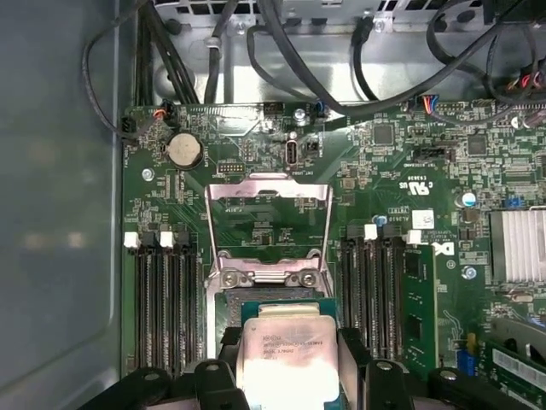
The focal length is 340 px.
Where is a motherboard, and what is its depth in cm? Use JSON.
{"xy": [395, 213], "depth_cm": 20.6}
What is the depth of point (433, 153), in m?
0.200
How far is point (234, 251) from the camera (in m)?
0.205
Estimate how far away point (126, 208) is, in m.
0.208
